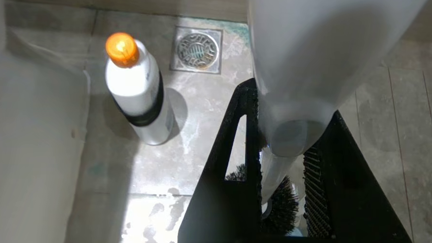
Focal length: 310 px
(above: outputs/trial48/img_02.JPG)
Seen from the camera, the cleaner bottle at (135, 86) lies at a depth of 36 centimetres.
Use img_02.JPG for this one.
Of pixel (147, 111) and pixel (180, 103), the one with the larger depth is pixel (180, 103).
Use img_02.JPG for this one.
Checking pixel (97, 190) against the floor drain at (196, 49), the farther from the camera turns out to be the floor drain at (196, 49).
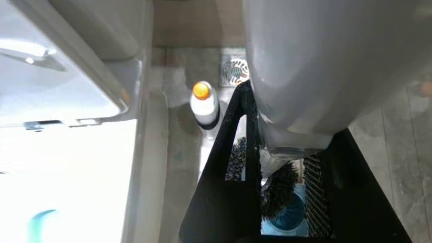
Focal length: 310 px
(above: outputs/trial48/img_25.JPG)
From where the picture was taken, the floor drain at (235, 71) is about 91 centimetres away.
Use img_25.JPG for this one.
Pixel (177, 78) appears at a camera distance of 92 centimetres.
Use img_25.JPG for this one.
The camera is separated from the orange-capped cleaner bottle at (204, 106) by 63 centimetres.
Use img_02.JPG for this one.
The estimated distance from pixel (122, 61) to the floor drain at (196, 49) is 33 centimetres.
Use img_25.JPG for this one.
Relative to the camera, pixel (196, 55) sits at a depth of 94 centimetres.
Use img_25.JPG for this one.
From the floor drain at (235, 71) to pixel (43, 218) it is 58 centimetres.
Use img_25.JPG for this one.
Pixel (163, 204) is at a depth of 83 centimetres.
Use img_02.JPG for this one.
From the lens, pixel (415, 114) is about 60 centimetres away.
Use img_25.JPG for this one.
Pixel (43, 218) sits 57 centimetres from the camera.
